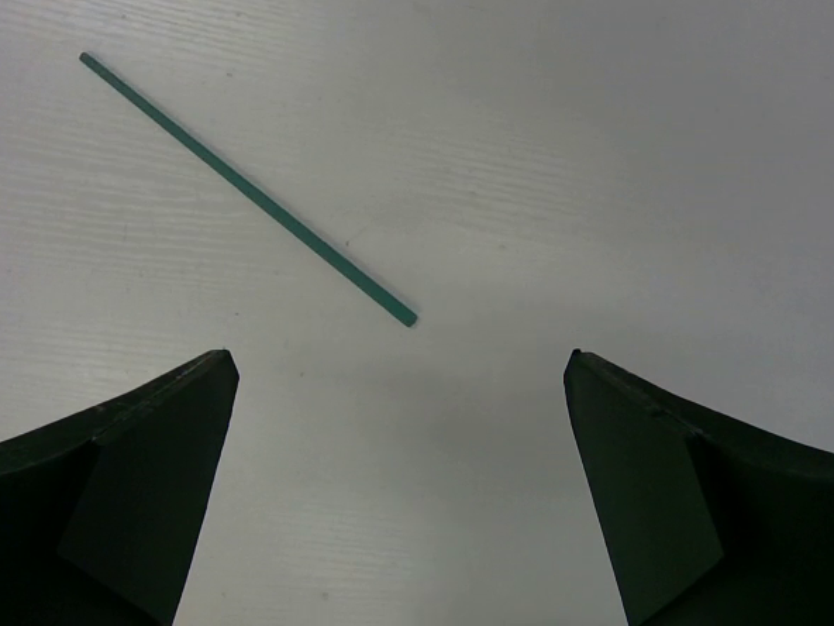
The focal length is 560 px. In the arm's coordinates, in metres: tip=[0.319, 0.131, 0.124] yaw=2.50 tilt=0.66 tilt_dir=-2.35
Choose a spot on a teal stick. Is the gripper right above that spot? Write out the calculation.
Teal stick: at (337, 260)
Going straight down, the gripper lands at: (374, 278)
Offset right in the picture ≈ -0.017 m
Offset up in the picture ≈ 0.010 m
Picture right, in the arm's axes = (cos(yaw), sin(yaw)) = (cos(2.50), sin(2.50)) = (-0.801, 0.598)
Picture up, in the arm's axes = (-sin(yaw), cos(yaw)) = (-0.598, -0.801)
Move = offset right · picture right + offset up · picture up = -0.017 · (-0.801, 0.598) + 0.010 · (-0.598, -0.801) = (0.008, -0.018) m
Target = tip + move = (0.319, 0.131) + (0.008, -0.018) = (0.327, 0.113) m
Distance to move = √(0.008² + (-0.018)²) = 0.01970 m
Lined up (within 0.02 m)? 0.01970 < 0.02, so yes
